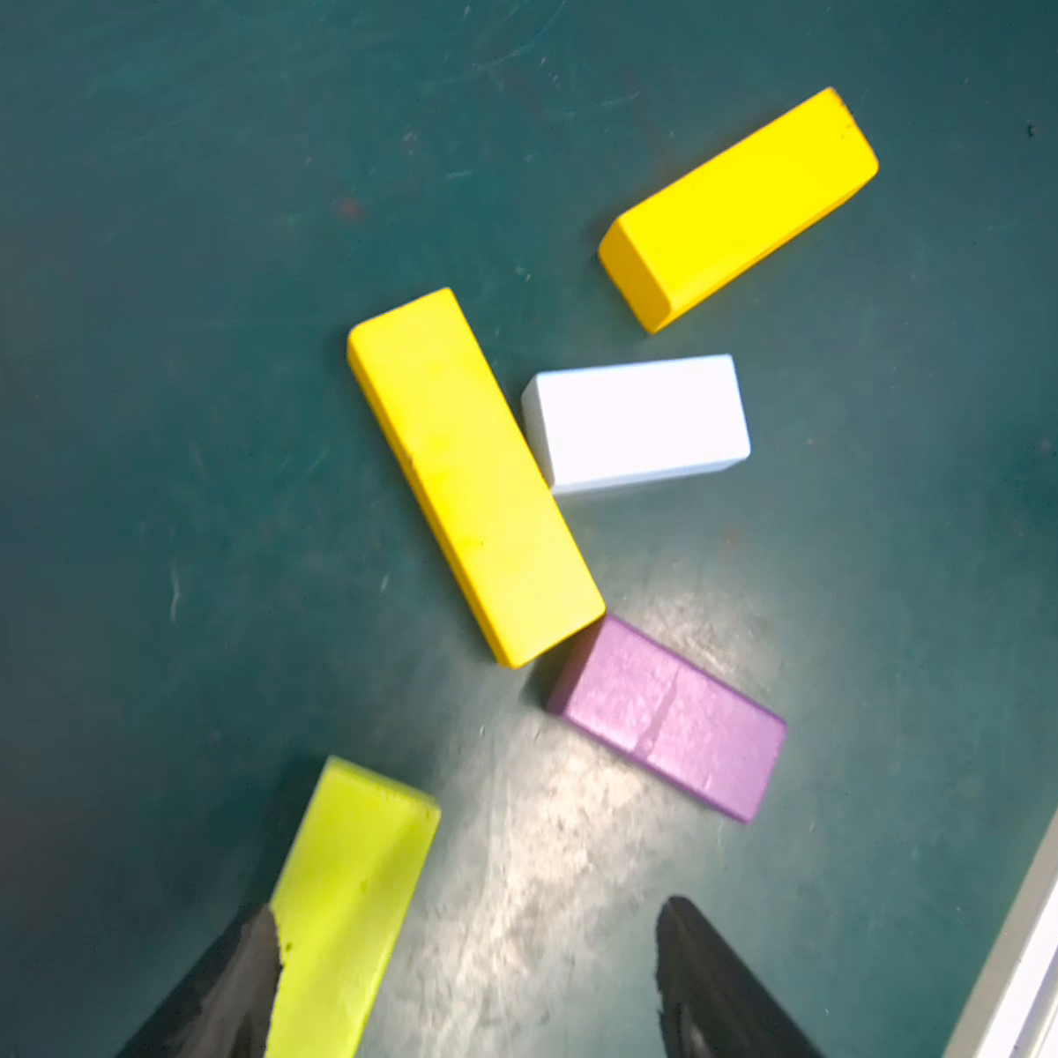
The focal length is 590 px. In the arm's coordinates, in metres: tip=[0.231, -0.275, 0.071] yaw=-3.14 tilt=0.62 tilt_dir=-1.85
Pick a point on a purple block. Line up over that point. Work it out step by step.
Purple block: pixel (672, 718)
Spot straight below the gripper: (433, 821)
Offset right in the image ≈ 0.062 m
Offset up in the image ≈ 0.020 m
Image right, in the arm's axes = (cos(yaw), sin(yaw)) = (cos(-3.14), sin(-3.14)) = (-1.000, -0.002)
Image up, in the arm's axes = (-sin(yaw), cos(yaw)) = (0.002, -1.000)
Move = offset right × image right + offset up × image up = 0.062 × (-1.000, -0.002) + 0.020 × (0.002, -1.000) = (-0.062, -0.020) m
Goal = tip + move = (0.231, -0.275) + (-0.062, -0.020) = (0.169, -0.295) m
Length of the move = √((-0.062)² + (-0.020)²) = 0.065 m
Lined up before moving (within 0.02 m)? 0.065 ≥ 0.02, so no
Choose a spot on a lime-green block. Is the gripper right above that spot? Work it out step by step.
Lime-green block: pixel (355, 905)
Spot straight below the gripper: (433, 821)
Offset right in the image ≈ -0.017 m
Offset up in the image ≈ -0.016 m
Image right, in the arm's axes = (cos(yaw), sin(yaw)) = (cos(-3.14), sin(-3.14)) = (-1.000, -0.002)
Image up, in the arm's axes = (-sin(yaw), cos(yaw)) = (0.002, -1.000)
Move = offset right × image right + offset up × image up = -0.017 × (-1.000, -0.002) + (-0.016) × (0.002, -1.000) = (0.017, 0.016) m
Goal = tip + move = (0.231, -0.275) + (0.017, 0.016) = (0.248, -0.259) m
Length of the move = √(0.017² + 0.016²) = 0.023 m
Lined up (within 0.02 m)? 0.023 ≥ 0.02, so no
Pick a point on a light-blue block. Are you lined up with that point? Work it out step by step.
Light-blue block: pixel (634, 420)
Spot straight below the gripper: (433, 821)
Offset right in the image ≈ 0.054 m
Offset up in the image ≈ 0.094 m
Image right, in the arm's axes = (cos(yaw), sin(yaw)) = (cos(-3.14), sin(-3.14)) = (-1.000, -0.002)
Image up, in the arm's axes = (-sin(yaw), cos(yaw)) = (0.002, -1.000)
Move = offset right × image right + offset up × image up = 0.054 × (-1.000, -0.002) + 0.094 × (0.002, -1.000) = (-0.054, -0.094) m
Goal = tip + move = (0.231, -0.275) + (-0.054, -0.094) = (0.177, -0.369) m
Length of the move = √((-0.054)² + (-0.094)²) = 0.108 m
Lined up (within 0.02 m)? 0.108 ≥ 0.02, so no
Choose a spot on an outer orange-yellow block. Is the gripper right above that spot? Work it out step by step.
Outer orange-yellow block: pixel (741, 204)
Spot straight below the gripper: (433, 821)
Offset right in the image ≈ 0.088 m
Offset up in the image ≈ 0.155 m
Image right, in the arm's axes = (cos(yaw), sin(yaw)) = (cos(-3.14), sin(-3.14)) = (-1.000, -0.002)
Image up, in the arm's axes = (-sin(yaw), cos(yaw)) = (0.002, -1.000)
Move = offset right × image right + offset up × image up = 0.088 × (-1.000, -0.002) + 0.155 × (0.002, -1.000) = (-0.088, -0.155) m
Goal = tip + move = (0.231, -0.275) + (-0.088, -0.155) = (0.143, -0.430) m
Length of the move = √((-0.088)² + (-0.155)²) = 0.178 m
Lined up (within 0.02 m)? 0.178 ≥ 0.02, so no
